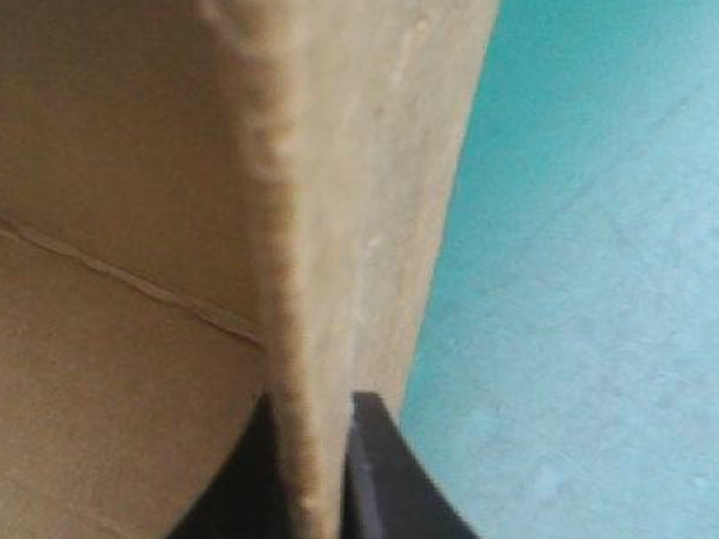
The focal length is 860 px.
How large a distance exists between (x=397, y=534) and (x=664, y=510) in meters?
0.156

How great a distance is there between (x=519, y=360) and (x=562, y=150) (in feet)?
0.240

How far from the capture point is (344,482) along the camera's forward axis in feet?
0.314

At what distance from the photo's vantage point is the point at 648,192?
26.4 cm

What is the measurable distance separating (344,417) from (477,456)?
0.418 feet

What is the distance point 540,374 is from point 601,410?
18 millimetres

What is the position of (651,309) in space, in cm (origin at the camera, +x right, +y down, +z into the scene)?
(8.0, 1.1, 24.5)

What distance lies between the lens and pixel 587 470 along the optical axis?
0.224 meters

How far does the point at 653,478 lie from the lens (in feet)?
0.732

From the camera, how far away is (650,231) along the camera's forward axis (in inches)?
10.14

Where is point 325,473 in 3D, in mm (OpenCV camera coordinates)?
(-4, 22, 95)

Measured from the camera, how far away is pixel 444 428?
0.753 feet

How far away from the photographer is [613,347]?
9.45 inches

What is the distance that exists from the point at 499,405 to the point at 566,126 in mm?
97

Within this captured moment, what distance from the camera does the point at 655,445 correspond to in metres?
0.227

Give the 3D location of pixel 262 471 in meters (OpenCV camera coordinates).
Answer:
(-0.011, 0.022, 0.095)

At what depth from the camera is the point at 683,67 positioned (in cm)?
28.7

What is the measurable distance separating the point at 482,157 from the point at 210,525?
0.203m
